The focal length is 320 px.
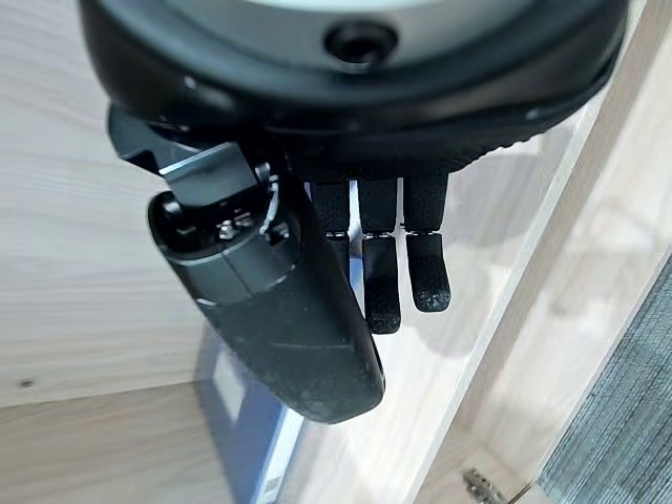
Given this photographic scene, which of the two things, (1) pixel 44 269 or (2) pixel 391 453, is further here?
(1) pixel 44 269

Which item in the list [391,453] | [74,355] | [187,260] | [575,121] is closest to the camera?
[187,260]

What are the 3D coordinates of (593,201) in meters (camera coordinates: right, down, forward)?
(0.334, -0.078, 0.406)

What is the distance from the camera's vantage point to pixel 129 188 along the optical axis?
12.99 inches

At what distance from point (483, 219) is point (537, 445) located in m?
0.433

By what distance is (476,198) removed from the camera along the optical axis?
0.183 metres

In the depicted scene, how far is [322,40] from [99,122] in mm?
344

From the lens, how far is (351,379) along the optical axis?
7.9 cm

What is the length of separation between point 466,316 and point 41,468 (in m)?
0.384

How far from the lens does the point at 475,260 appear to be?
18.3 cm

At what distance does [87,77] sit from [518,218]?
1.173ft

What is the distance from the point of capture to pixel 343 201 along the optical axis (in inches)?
5.64

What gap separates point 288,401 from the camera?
0.081 meters

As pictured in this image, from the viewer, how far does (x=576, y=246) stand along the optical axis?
418 mm

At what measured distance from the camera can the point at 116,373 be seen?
15.41 inches

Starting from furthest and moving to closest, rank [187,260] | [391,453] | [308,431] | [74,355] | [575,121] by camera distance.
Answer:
[74,355], [308,431], [391,453], [575,121], [187,260]

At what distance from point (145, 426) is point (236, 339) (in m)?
0.378

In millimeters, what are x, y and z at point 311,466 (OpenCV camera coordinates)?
(-20, 181, 280)

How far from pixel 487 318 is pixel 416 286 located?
0.064m

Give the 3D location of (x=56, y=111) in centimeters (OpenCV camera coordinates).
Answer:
(-24.1, -13.0, 27.4)

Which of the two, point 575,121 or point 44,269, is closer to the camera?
point 575,121

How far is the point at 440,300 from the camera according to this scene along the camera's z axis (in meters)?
0.138
